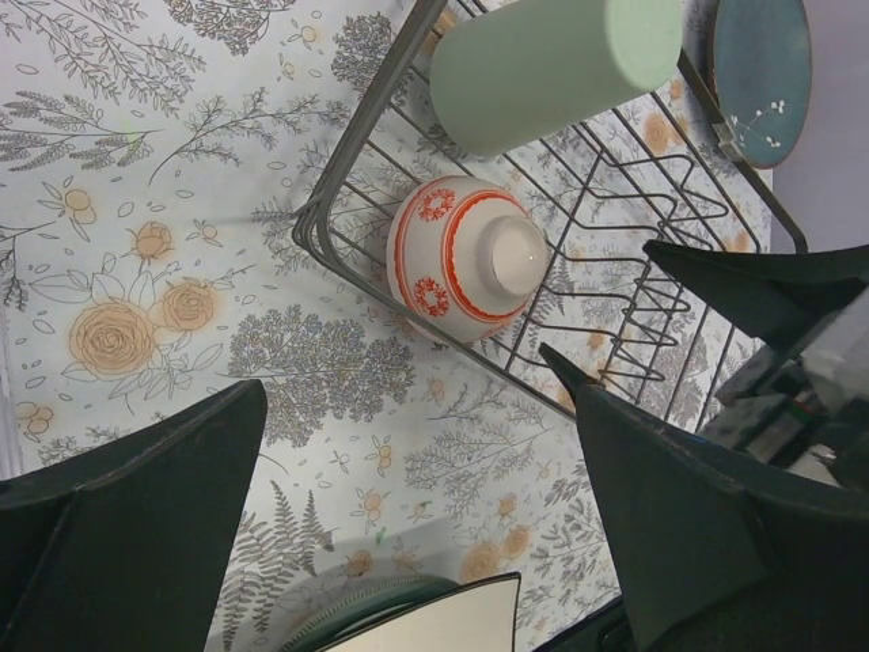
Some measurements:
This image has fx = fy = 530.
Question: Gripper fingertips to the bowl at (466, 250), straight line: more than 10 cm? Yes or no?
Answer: yes

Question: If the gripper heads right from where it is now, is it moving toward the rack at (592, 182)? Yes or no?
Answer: yes

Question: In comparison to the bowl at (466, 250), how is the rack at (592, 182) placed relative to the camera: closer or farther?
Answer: farther

